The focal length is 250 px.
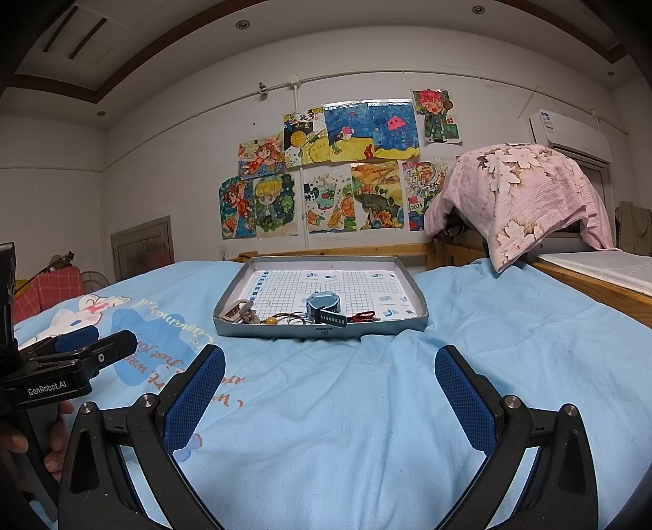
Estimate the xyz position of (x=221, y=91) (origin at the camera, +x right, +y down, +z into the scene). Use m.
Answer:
(-0.747, -1.288, 1.286)

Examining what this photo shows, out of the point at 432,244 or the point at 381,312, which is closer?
the point at 381,312

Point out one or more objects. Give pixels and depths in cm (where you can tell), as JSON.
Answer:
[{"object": "yellow bead", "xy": [271, 321], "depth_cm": 38.9}, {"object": "blue watch", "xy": [324, 307], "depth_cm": 37.6}, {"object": "wooden headboard", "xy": [367, 250]}, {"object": "pink floral cloth", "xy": [526, 192], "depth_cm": 43.3}, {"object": "shallow grey box lid", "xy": [230, 296], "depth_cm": 46.5}]

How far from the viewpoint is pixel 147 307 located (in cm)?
37.4

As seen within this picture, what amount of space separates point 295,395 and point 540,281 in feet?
1.451

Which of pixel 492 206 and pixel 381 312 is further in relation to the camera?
pixel 492 206

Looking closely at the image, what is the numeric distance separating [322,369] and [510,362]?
20.9 centimetres

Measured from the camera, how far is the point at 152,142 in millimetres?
1453

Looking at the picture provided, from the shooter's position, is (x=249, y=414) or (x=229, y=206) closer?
(x=249, y=414)

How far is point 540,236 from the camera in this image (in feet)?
1.313

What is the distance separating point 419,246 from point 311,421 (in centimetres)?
118.7

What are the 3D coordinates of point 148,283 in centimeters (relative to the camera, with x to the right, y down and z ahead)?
(-43.9, 2.1, 49.9)

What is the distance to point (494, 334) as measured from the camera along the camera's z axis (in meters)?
0.244

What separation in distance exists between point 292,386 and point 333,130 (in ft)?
4.444

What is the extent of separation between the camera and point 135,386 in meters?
0.219

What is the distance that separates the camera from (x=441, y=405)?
18.2 cm

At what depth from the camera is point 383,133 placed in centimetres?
119.2

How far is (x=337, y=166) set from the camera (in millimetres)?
1272
